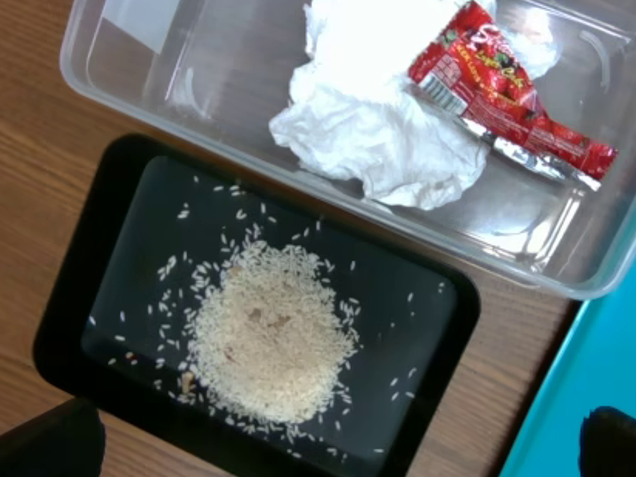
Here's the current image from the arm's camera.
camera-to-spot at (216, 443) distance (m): 0.375
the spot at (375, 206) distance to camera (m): 0.335
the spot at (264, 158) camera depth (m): 0.363
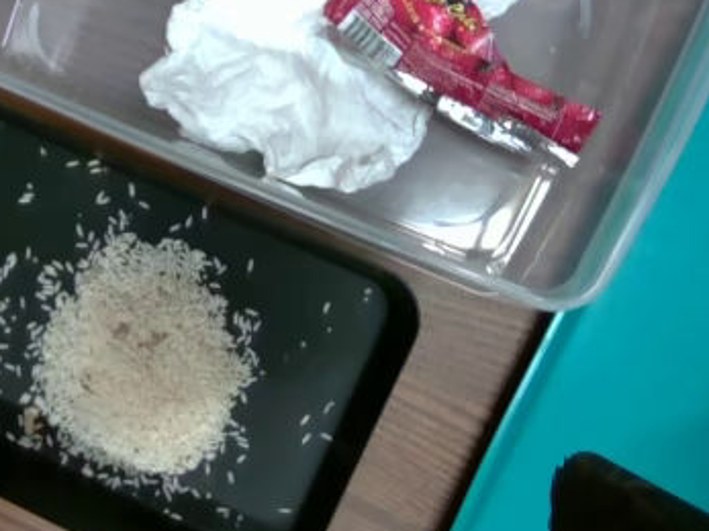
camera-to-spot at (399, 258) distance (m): 0.359
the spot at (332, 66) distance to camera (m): 0.326
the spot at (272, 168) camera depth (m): 0.326
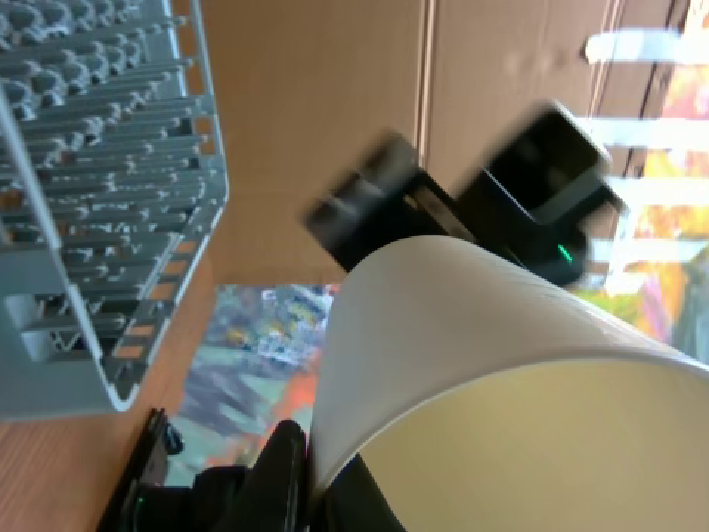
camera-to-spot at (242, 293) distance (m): 1.084
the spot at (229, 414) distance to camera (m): 1.242
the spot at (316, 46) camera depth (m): 0.856
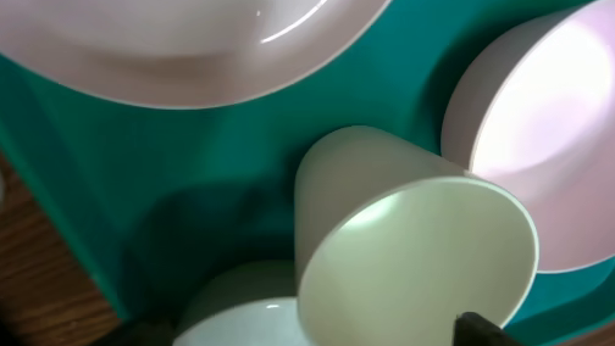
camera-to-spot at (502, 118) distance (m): 0.189
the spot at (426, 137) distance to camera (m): 0.195
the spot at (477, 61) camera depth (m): 0.175
